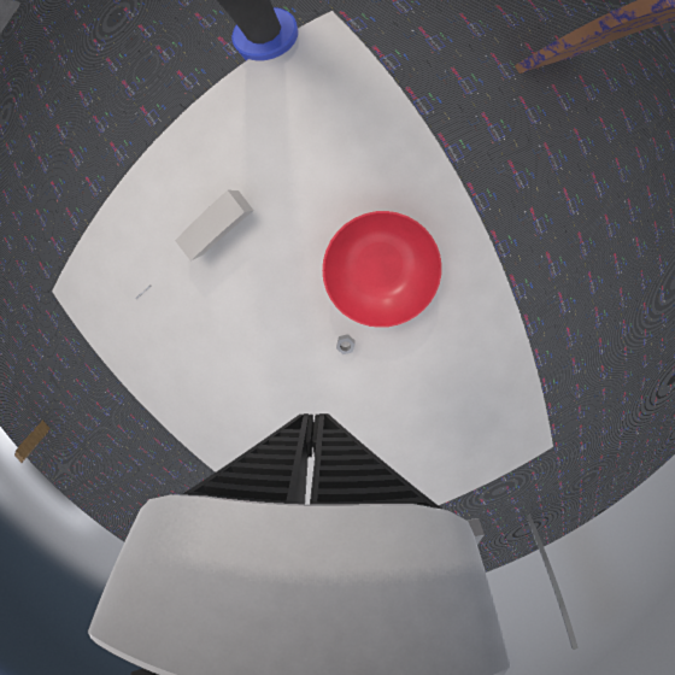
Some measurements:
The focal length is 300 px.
(1) How far back from the lens is the nut at pixel [345, 348]? Roughly is fine. Tell me briefly.
Solution: Approximately 19in.
(2) Which of the block at pixel [213, 223] and the bowl at pixel [381, 269] is at the greater distance from the camera? Tell me briefly.
Solution: The bowl lies farther out.
(3) So how far is the nut at pixel [345, 348] from point [207, 201]? Roughly is fine. Tell me briefly.
Solution: Around 12in.
(4) How far into the scene is point [544, 293], counting from the camera? Roughly is fine. Tell me briefly.
Solution: Roughly 48in from the viewpoint.
(5) What's the distance to point [481, 291] from the camera position? Roughly is fine. Tell me briefly.
Solution: It's 17in away.
(6) Give the 3D distance separating the bowl at pixel [381, 269] and the block at pixel [213, 223]. Roughly is fine. Tell me briefly.
Solution: Estimated: 9in.
